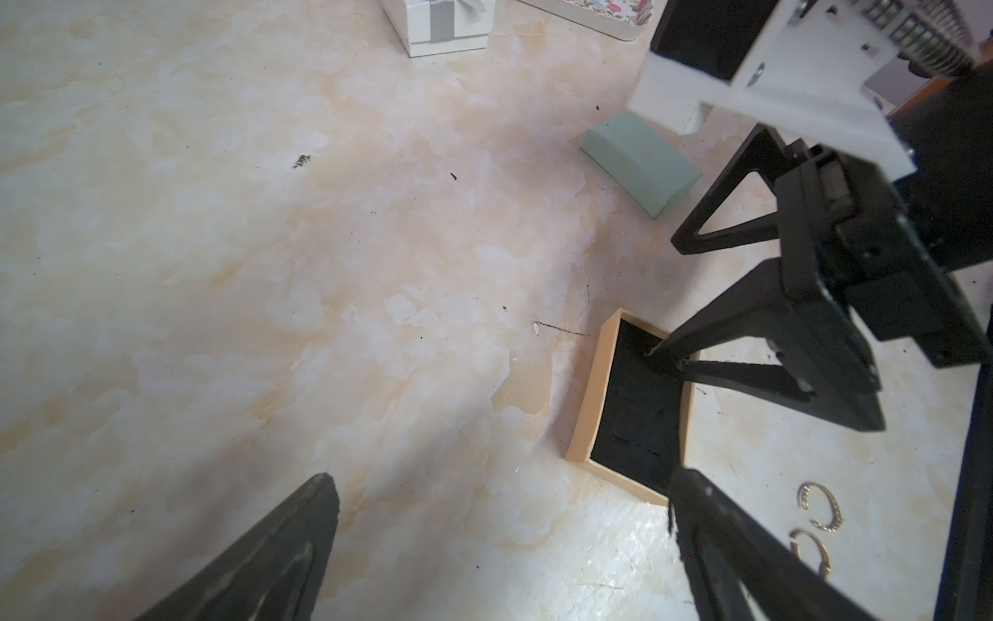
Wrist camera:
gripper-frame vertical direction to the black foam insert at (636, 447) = down
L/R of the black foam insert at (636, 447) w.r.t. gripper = right
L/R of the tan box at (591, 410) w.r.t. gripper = right
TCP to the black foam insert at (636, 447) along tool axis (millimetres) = 51
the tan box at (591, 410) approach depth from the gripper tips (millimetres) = 69
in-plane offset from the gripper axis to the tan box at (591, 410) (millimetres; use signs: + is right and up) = (45, -38)
